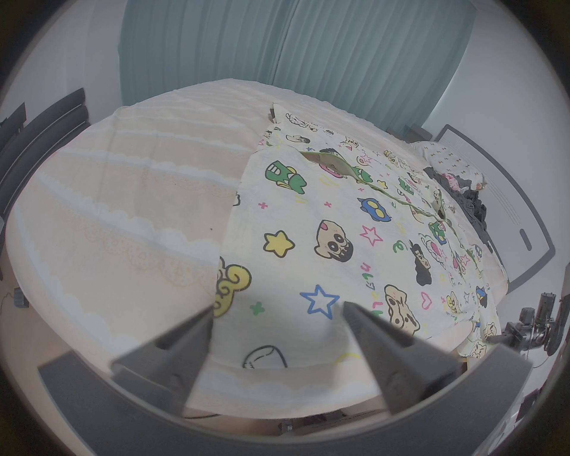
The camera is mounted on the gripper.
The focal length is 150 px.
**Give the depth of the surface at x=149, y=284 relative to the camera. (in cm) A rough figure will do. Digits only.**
7

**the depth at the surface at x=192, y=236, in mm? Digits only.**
100

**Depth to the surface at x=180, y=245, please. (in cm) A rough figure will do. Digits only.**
9

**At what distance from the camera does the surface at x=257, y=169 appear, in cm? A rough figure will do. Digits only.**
15

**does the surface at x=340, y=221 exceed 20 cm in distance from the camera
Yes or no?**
No

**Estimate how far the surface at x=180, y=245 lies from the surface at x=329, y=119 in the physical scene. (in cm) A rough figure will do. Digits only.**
62

